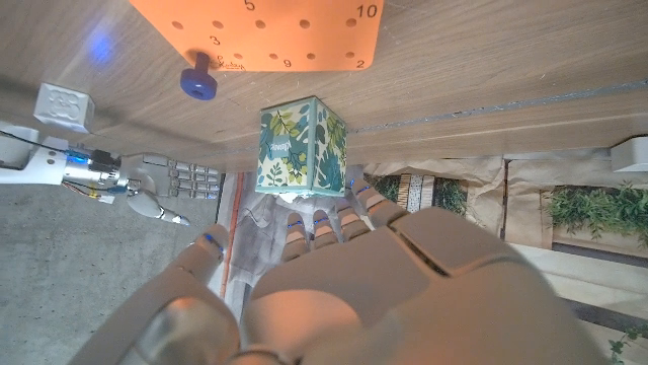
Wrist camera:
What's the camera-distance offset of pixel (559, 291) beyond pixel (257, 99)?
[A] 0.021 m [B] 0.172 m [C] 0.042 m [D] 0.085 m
D

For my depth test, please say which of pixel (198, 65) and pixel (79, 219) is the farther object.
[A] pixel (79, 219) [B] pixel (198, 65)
A

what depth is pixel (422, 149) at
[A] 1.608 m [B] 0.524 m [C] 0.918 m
B

